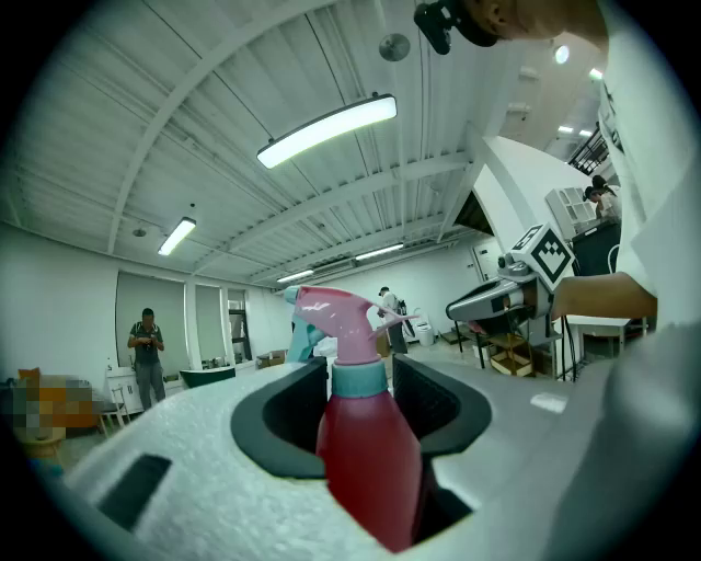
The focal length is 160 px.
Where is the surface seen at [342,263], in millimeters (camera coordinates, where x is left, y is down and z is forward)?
(357, -454, 4916)

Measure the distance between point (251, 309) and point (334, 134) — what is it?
16.973 ft

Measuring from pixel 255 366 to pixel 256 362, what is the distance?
0.156 m

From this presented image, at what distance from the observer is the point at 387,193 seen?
2.492 m

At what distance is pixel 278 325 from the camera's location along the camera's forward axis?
5530 mm

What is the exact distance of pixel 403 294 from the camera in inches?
192.89

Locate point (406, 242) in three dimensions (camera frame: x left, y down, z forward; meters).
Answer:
(-1.388, -0.951, 4.208)

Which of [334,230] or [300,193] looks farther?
[334,230]

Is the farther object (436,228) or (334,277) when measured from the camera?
(334,277)

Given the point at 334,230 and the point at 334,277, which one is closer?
the point at 334,230

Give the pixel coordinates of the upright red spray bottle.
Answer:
(366, 454)

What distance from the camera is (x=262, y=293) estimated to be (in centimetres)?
524.5

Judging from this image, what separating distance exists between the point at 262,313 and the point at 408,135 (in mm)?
5801

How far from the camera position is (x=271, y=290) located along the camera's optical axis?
5680mm

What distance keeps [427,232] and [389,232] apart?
1.203 meters

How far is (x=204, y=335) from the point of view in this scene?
305.2cm

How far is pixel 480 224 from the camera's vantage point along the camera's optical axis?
324.5cm

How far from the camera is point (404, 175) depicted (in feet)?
6.232
